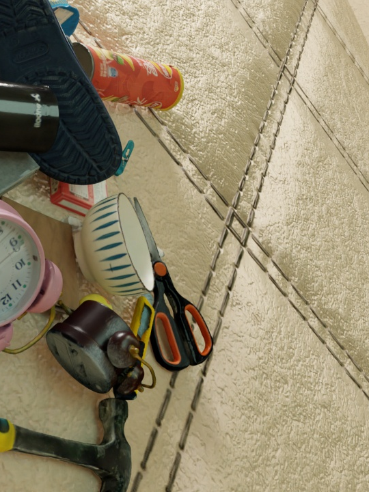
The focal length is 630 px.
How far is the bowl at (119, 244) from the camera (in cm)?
70.4
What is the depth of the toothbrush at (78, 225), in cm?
77.9
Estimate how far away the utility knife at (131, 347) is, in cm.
69.4
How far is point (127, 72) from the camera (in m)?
0.861
